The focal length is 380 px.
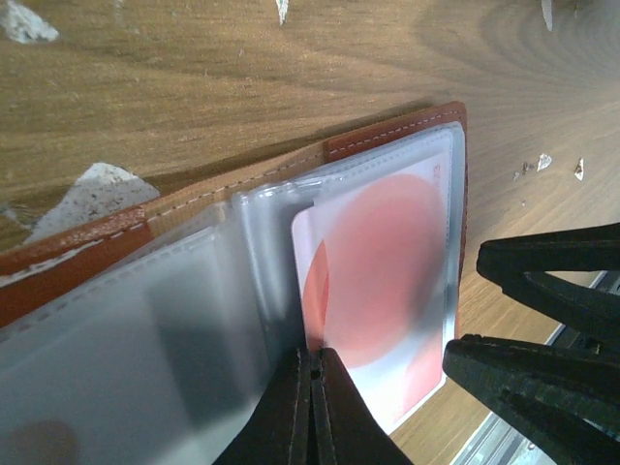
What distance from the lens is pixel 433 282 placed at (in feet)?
0.377

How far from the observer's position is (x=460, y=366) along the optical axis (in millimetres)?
105

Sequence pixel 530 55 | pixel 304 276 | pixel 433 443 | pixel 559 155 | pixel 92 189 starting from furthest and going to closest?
pixel 559 155
pixel 433 443
pixel 530 55
pixel 304 276
pixel 92 189

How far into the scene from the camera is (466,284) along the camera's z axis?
0.523 feet

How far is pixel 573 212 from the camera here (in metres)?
0.244

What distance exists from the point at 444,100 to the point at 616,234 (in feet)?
0.203

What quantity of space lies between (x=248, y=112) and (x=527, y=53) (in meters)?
0.134

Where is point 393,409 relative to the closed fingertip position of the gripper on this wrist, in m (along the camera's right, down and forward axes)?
(0.026, 0.021, 0.025)

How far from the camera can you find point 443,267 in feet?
0.382

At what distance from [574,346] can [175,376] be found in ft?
1.110

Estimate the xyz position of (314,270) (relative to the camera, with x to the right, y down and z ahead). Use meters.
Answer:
(0.001, 0.007, 0.083)

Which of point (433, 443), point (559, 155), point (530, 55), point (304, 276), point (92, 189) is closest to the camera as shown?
point (92, 189)

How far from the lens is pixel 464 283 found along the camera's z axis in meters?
0.159

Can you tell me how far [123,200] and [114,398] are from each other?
0.034 m

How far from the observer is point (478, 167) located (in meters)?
0.144

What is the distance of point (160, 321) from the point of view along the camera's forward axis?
0.066 metres

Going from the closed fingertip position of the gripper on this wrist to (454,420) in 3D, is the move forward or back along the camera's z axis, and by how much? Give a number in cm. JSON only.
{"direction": "forward", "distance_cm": 9.2}

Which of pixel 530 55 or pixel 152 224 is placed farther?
pixel 530 55

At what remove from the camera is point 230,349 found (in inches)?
3.03

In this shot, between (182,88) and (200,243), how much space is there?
0.027 metres

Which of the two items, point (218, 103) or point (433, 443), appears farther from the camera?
point (433, 443)

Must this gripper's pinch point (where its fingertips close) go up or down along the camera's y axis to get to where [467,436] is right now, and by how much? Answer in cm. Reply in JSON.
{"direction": "down", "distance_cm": 7.4}

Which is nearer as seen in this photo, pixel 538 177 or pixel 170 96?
pixel 170 96

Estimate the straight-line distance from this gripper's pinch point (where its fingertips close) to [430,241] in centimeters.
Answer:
4.9

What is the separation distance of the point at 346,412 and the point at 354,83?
73 mm

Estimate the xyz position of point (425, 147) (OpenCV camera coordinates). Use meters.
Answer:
(0.030, -0.023, 0.098)

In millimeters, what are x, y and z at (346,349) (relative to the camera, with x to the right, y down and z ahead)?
(10, 29, 97)
